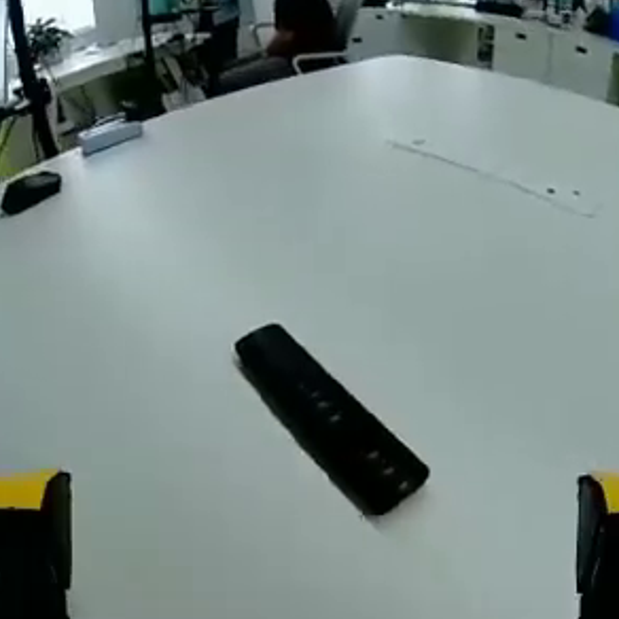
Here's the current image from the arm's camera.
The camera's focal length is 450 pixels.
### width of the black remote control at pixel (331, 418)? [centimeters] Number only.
4.2

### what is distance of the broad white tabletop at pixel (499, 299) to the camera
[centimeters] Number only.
33.4

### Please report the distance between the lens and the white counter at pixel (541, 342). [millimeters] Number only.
295

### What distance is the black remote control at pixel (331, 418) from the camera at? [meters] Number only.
0.244

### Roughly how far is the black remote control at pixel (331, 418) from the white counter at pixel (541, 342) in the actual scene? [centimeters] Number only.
16.5

